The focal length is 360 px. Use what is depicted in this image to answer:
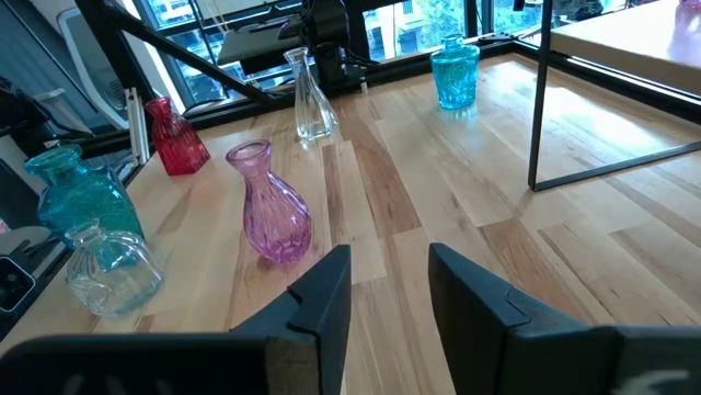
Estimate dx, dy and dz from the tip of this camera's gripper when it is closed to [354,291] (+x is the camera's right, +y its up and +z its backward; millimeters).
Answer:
(-13, -57, -181)

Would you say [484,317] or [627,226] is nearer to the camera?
[484,317]

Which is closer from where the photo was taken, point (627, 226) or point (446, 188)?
point (627, 226)

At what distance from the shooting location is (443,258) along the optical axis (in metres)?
0.09

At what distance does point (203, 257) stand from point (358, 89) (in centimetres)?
47.5

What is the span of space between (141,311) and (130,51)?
0.53 m

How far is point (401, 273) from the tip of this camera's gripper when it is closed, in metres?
0.19

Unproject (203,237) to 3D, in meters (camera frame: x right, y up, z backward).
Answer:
(-0.174, -0.044, -0.399)

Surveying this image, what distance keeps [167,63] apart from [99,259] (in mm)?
3385

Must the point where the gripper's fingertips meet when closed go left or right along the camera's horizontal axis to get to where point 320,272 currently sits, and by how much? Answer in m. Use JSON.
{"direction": "left", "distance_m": 0.019}

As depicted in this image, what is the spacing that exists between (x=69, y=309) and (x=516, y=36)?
0.85 metres

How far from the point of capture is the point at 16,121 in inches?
26.29

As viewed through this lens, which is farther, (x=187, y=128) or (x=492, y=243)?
(x=187, y=128)

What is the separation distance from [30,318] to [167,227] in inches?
5.86

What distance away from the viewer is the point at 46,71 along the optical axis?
6.777 feet

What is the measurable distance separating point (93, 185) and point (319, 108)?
0.32 meters

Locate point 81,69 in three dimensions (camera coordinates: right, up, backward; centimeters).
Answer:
(-147.7, 68.6, -187.9)

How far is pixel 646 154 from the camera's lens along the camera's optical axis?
1.170 feet

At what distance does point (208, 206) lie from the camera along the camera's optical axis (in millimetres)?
455

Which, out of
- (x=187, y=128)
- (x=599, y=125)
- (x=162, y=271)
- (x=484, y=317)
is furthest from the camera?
(x=187, y=128)

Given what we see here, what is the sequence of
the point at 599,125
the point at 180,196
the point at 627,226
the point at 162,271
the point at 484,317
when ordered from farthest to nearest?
the point at 180,196 > the point at 599,125 > the point at 162,271 > the point at 627,226 > the point at 484,317

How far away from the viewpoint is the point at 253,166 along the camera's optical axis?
0.28 metres

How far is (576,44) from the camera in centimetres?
23.8

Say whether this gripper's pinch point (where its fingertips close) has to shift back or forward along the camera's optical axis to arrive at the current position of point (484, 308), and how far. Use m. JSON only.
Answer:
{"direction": "back", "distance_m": 0.042}

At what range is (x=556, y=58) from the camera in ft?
1.95

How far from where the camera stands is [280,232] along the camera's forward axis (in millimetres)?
307

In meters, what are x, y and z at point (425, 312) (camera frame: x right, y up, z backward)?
(0.050, -0.083, -0.260)
